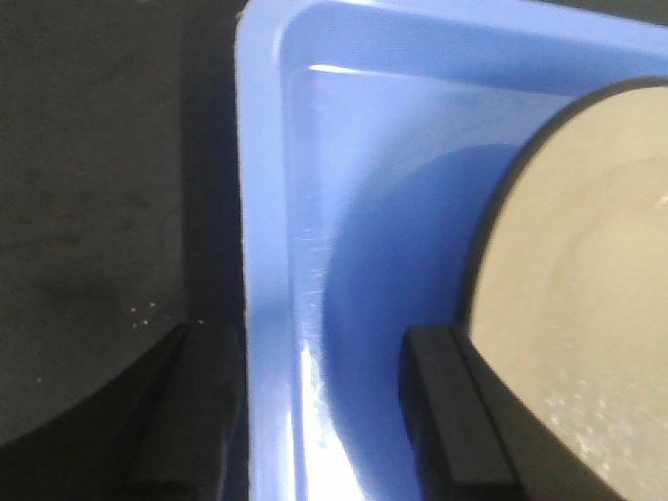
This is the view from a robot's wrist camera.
distance from the surface at (253, 403) to the surface at (410, 389) is roughly 0.060 m
Going straight from the surface at (471, 173) to the surface at (213, 245) covers 0.117 m.
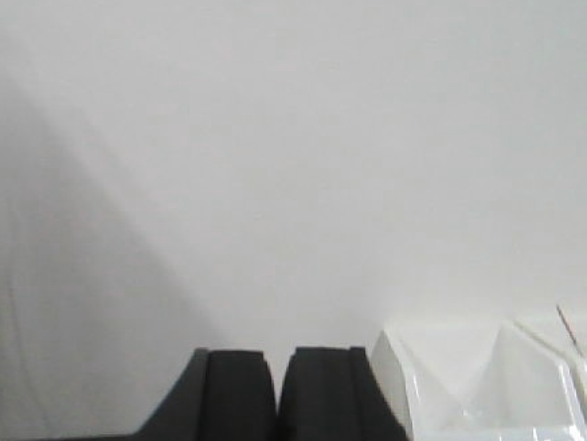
distance from the surface at (505, 109) to the surface at (507, 327) is roughly 0.263 m
Going straight from the surface at (171, 210) to the surface at (0, 93) covers 0.252 m.
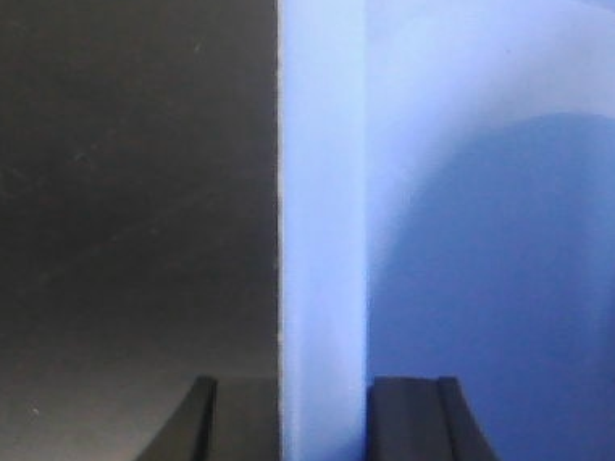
distance from the surface at (528, 171) to the surface at (189, 310) is roughly 0.199 m
Going straight from the surface at (291, 249) to the surface at (585, 274) covers 0.096 m.
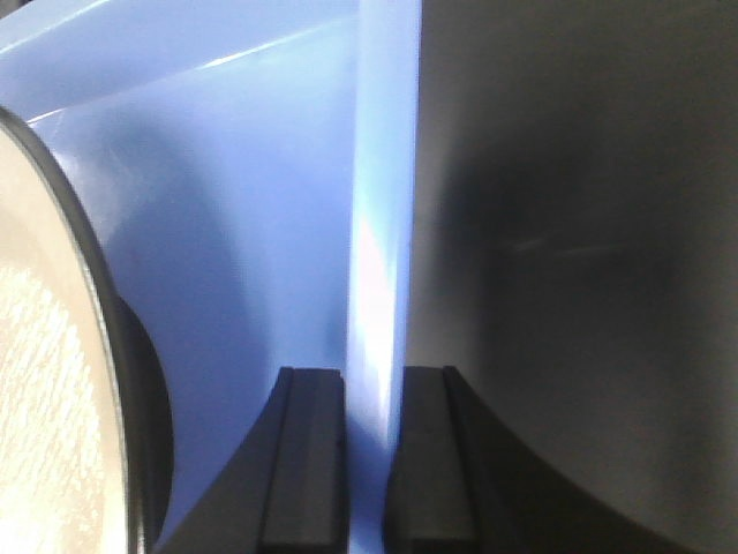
distance from the surface at (231, 321) to the surface at (302, 24) is roughly 0.099 m
Going straight from the surface at (264, 513) to the surface at (135, 435) covers 0.042 m.
